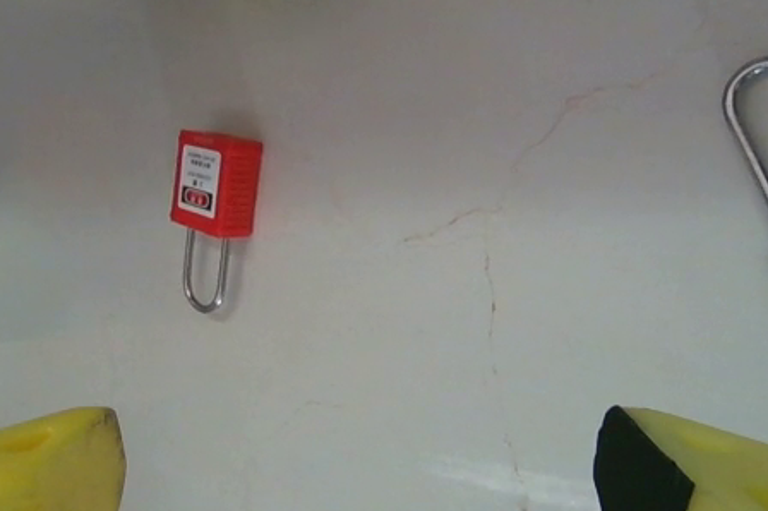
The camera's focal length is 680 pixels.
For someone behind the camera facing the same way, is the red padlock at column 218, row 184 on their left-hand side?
Yes.
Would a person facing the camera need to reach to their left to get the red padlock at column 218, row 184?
No.
